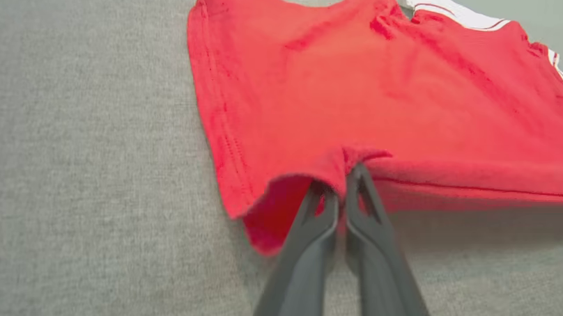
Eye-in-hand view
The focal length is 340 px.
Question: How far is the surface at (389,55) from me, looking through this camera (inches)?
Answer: Its depth is about 12.0 inches.

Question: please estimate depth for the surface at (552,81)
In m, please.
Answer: Its depth is about 0.348 meters.

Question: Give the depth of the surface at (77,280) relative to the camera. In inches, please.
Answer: Maybe 6.3 inches.

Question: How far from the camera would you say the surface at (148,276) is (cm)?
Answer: Its depth is about 16.5 centimeters.

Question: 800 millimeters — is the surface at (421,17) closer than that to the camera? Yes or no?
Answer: yes

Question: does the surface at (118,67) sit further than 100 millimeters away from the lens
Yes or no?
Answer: yes

